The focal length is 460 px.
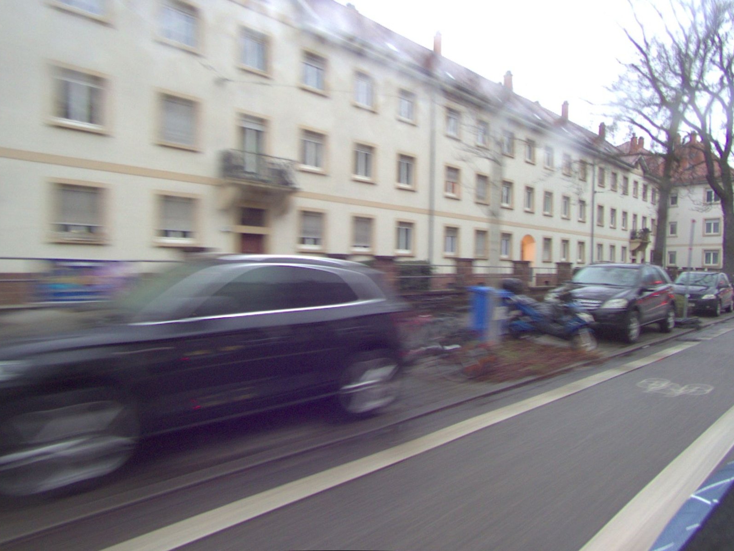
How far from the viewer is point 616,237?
39.2 m

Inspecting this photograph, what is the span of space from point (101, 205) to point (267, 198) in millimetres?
5423

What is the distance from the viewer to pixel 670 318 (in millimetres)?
12185

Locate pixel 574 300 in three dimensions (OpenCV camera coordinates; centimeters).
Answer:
(475, 55, 1081)

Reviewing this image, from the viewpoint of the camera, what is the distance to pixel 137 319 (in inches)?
131

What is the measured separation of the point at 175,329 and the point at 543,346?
735 cm

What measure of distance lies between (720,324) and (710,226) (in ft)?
137

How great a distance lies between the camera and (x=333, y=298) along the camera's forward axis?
4543mm

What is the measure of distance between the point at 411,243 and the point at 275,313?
18.1m

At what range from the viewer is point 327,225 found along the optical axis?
1813 centimetres

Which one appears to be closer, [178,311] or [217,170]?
[178,311]

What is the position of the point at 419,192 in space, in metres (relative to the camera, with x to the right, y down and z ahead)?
(2.51, -3.83, 21.96)

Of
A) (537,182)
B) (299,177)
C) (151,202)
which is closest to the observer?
(151,202)

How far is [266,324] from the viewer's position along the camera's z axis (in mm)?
3945

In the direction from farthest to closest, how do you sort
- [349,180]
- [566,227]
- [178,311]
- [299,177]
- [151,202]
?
1. [566,227]
2. [349,180]
3. [299,177]
4. [151,202]
5. [178,311]

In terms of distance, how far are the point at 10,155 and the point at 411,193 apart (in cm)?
1537

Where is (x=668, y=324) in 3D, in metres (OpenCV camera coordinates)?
(7.87, 1.23, 12.46)

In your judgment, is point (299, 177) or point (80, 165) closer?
point (80, 165)

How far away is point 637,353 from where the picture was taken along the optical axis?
30.3 feet

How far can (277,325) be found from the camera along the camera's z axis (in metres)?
3.96

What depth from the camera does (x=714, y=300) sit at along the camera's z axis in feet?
54.7

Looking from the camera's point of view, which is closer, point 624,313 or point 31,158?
point 624,313

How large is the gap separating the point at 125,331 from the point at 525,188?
28551 millimetres
